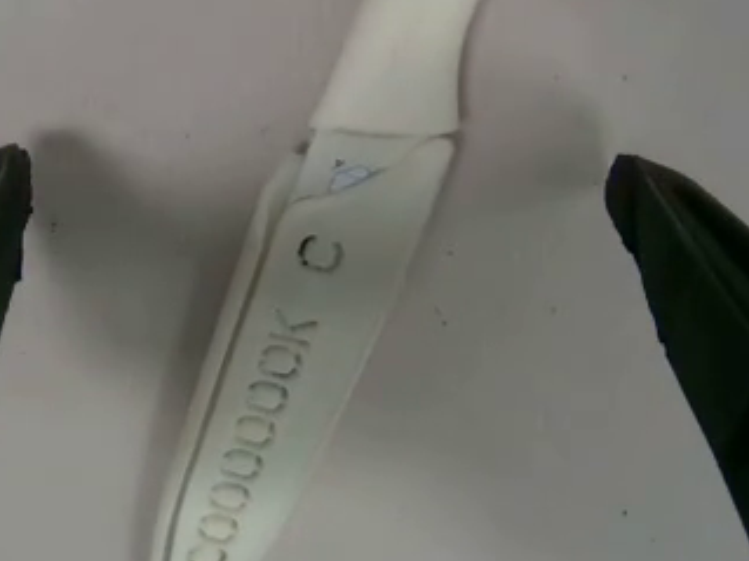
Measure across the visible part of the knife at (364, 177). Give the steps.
Physical size ≈ 2.7 cm
Edges: (299, 151), (434, 206)
Apparent size = sqrt((434 - 299)^2 + (206 - 151)^2) = 146 px
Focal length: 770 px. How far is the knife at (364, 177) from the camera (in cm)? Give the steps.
Depth = focal length * physical size / apparent size = 770 * 2.7 / 146 = 14.2 cm
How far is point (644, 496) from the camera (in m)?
0.15
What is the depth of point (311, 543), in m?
0.16
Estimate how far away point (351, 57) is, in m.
0.13
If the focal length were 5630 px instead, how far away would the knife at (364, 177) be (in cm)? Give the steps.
Depth = focal length * physical size / apparent size = 5630 * 2.7 / 146 = 104.1 cm
